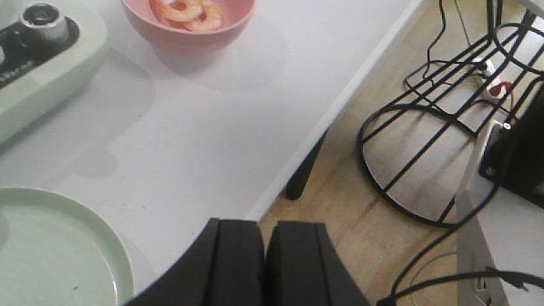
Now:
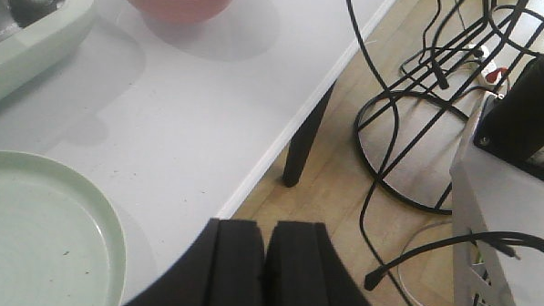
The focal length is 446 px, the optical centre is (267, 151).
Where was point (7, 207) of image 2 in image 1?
[20, 243]
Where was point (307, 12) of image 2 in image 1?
[313, 40]
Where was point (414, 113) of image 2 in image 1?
[418, 126]
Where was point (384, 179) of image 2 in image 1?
[388, 193]
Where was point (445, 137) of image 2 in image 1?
[448, 150]
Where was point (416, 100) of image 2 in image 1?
[420, 113]
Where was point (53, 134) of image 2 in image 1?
[64, 167]
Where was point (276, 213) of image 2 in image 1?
hidden
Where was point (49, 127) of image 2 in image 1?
[61, 160]
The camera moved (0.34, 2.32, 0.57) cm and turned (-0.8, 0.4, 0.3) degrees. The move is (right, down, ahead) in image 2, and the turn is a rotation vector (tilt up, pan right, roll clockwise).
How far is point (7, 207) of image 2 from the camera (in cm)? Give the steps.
Match in image 1: (20, 243)
Lens distortion: small
With the camera's turn undone = (20, 243) rotated by (0.8, -0.4, -0.3) degrees = (17, 238)
Parallax in y = 238 - 207 = 31 px
Pixels from centre = 238 - 151 = 87 px
Depth = (focal length * move down - pixels from centre * move ahead) / parallax = (446 * 2.32 - 87 * 0.57) / 31 = (1034.72 - 49.59) / 31 = 985.13 / 31 = 31.8 cm
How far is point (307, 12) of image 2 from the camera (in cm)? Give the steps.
Match in image 1: (313, 40)
Lens distortion: small
With the camera's turn undone = (313, 40) rotated by (0.8, -0.4, -0.3) degrees = (309, 33)
Parallax in y = 33 - 12 = 21 px
Pixels from centre = 33 - 151 = -118 px
Depth = (focal length * move down - pixels from centre * move ahead) / parallax = (446 * 2.32 - (-118) * 0.57) / 21 = (1034.72 - (-67.26)) / 21 = 1101.98 / 21 = 52.5 cm
